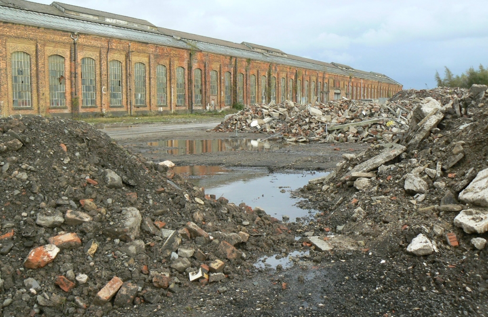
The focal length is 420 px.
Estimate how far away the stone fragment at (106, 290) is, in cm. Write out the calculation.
Endpoints: (94, 304), (120, 278)
Real span ~ 30.7 cm
Span in pixels = sqrt((120 - 94)**2 + (304 - 278)**2) = 37 px
Depth = focal length * real span / span in pixels = 420 * 30.7 / 37 = 348.5 cm
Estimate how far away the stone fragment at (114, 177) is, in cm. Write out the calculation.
Endpoints: (109, 169), (109, 187)
Real span ~ 22.7 cm
Span in pixels = 187 - 169 = 18 px
Depth = focal length * real span / span in pixels = 420 * 22.7 / 18 = 529.7 cm
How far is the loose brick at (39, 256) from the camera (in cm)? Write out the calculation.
Endpoints: (23, 263), (59, 250)
Real span ~ 34.3 cm
Span in pixels = sqrt((59 - 23)**2 + (263 - 250)**2) = 38 px
Depth = focal length * real span / span in pixels = 420 * 34.3 / 38 = 379.1 cm
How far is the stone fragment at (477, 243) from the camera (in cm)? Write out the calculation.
Endpoints: (470, 242), (486, 242)
Real span ~ 16.4 cm
Span in pixels = 486 - 470 = 16 px
Depth = focal length * real span / span in pixels = 420 * 16.4 / 16 = 430.5 cm
